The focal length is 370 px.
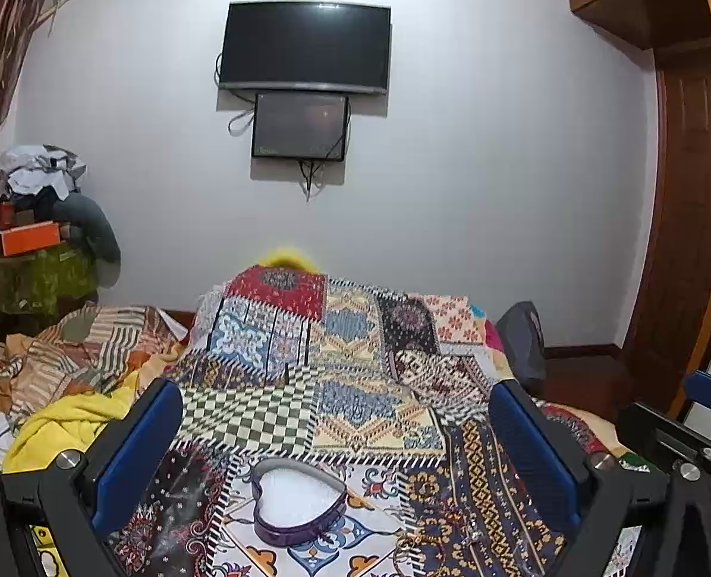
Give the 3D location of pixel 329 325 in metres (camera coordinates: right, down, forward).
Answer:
(-0.062, 0.089, 0.873)

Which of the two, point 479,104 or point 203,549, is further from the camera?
point 479,104

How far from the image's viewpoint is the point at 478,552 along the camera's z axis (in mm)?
293

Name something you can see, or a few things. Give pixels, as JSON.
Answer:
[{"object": "wooden door", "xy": [691, 229]}, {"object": "patchwork bedspread", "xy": [334, 371]}]

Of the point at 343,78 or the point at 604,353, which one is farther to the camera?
the point at 604,353

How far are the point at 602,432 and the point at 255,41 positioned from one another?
68.66 inches

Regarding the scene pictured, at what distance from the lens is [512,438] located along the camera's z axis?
96 mm

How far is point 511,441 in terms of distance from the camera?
96 millimetres

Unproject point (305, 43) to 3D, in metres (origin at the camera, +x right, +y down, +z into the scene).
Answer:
(-0.203, -1.057, 1.305)

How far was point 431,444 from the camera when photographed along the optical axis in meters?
0.435

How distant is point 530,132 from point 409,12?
2.731ft

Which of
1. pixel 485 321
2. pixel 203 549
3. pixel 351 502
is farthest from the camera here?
pixel 485 321

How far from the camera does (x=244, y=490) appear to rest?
0.343 meters

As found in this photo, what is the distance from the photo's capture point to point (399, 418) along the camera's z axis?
483 mm

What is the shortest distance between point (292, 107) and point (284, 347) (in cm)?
108.2

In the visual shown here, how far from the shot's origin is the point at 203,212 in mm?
1559

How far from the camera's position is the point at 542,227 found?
67.60 inches

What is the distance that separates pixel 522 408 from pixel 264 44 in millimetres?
1674
